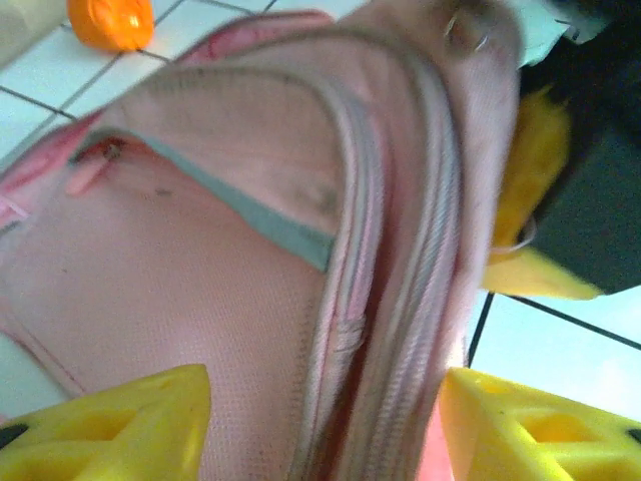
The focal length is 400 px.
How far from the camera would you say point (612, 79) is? Approx. 3.5 inches
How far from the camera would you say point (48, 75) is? Approx. 15.4 inches
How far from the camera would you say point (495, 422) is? Approx. 2.7 inches
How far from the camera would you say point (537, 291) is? Approx. 4.9 inches
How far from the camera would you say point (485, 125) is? Approx. 4.1 inches
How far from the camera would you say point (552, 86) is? Approx. 4.3 inches
